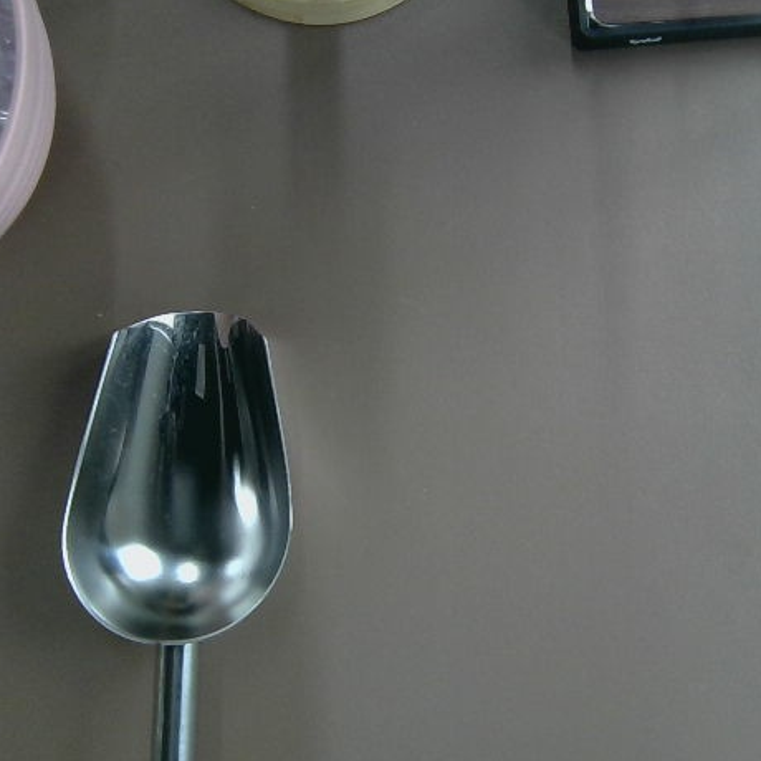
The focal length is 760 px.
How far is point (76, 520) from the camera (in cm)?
33.2
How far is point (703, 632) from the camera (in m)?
0.383
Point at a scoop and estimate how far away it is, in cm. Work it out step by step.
Pixel: (179, 507)
Endpoints: (67, 509), (283, 560)
Apparent size = sqrt((283 - 67)^2 + (560 - 509)^2) = 222 px
True size ≈ 9.6 cm
Depth = focal length * true size / apparent size = 760 * 9.6 / 222 = 32.9 cm
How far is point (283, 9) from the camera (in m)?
0.366
